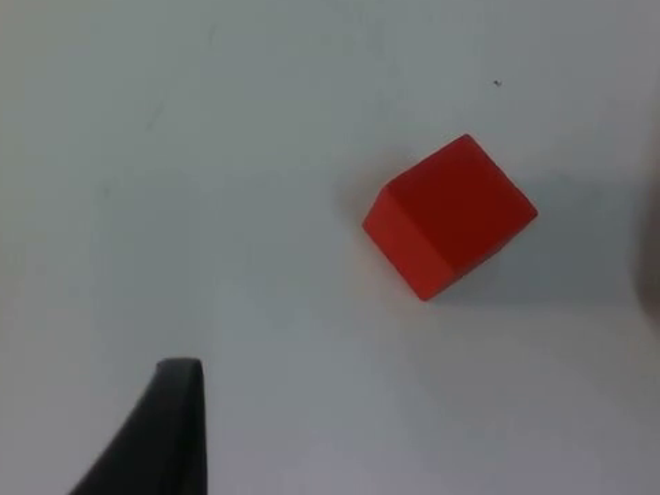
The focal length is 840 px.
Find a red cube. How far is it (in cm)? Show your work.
Location: (449, 215)
Opposite edges: (389, 261), (500, 169)
Apparent size = sqrt((500 - 389)^2 + (261 - 169)^2) = 144 px
Real size: about 6.6 cm
Depth = focal length * real size / apparent size = 840 * 6.6 / 144 = 38.5 cm
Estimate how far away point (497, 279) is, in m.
0.41
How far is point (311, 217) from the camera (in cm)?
41.4
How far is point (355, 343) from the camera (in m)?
0.39
